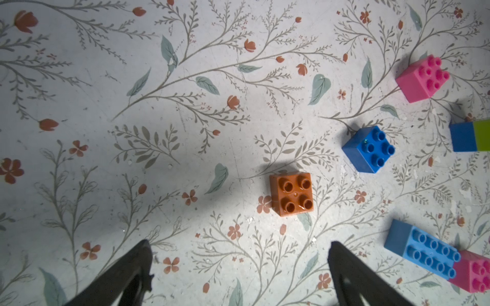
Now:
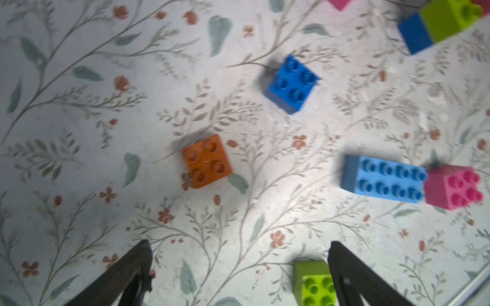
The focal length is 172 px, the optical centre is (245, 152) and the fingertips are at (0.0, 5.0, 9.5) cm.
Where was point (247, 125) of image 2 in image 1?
[323, 170]
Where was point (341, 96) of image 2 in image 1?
[398, 168]
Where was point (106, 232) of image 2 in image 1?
[176, 233]
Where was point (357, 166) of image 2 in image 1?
[409, 234]
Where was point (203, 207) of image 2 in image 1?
[269, 233]
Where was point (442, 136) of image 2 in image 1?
[465, 225]
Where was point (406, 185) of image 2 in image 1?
[442, 261]
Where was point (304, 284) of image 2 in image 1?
out of view
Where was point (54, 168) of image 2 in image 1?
[150, 157]
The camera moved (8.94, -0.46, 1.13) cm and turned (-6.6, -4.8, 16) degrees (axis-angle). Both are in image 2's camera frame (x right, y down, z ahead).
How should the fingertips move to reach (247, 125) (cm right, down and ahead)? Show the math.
In image 1: (323, 170)
Lens distortion: small
With the camera's turn undone = (323, 170) rotated by (6.6, 4.8, -16) degrees = (340, 125)
Disparity in x = 340 - 247 = 93 px
Pixels from centre = 340 - 245 = 95 px
Depth = (focal length * move right - pixels from centre * move ahead) / disparity = (172 * 8.94 - 95 * 1.13) / 93 = (1537.68 - 107.35) / 93 = 1430.33 / 93 = 15.4 cm
Right of the camera = (x - centre x) * depth / focal length = (247 - 245) * 15.4 / 172 = 0.2 cm
Down from the camera = (y - centre y) * depth / focal length = (125 - 152) * 15.4 / 172 = -2.4 cm
Offset = (right, down, depth) - fingertips = (0.2, -2.4, 15.4) - (0.0, 5.0, 9.5) = (0.2, -7.4, 5.9) cm
If I closed now, would that point be between the fingertips? no
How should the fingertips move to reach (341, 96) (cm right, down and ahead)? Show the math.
In image 1: (398, 168)
Lens distortion: small
With the camera's turn undone = (398, 168) rotated by (6.6, 4.8, -16) degrees = (423, 100)
Disparity in x = 423 - 341 = 82 px
Pixels from centre = 423 - 245 = 178 px
Depth = (focal length * move right - pixels from centre * move ahead) / disparity = (172 * 8.94 - 178 * 1.13) / 82 = (1537.68 - 201.14) / 82 = 1336.54 / 82 = 16.3 cm
Right of the camera ≈ 9.2 cm
Down from the camera ≈ -5.0 cm
Offset = (right, down, depth) - fingertips = (9.2, -5.0, 16.3) - (0.0, 5.0, 9.5) = (9.2, -10.0, 6.8) cm
If I closed now, would that point be between the fingertips? no
